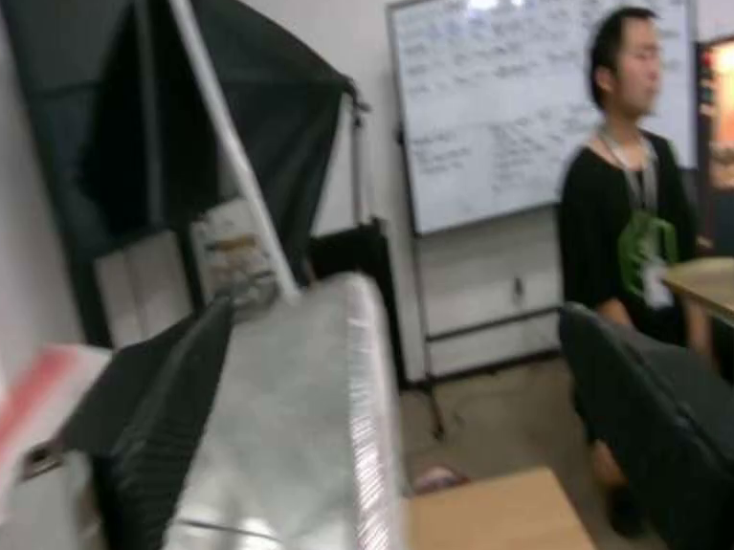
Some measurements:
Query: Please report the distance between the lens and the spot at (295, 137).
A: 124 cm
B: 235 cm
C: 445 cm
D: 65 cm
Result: A
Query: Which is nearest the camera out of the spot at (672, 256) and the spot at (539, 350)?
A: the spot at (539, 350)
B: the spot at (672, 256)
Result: B
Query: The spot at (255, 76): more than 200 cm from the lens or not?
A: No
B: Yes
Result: A
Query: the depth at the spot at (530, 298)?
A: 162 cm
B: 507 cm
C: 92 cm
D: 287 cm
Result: D
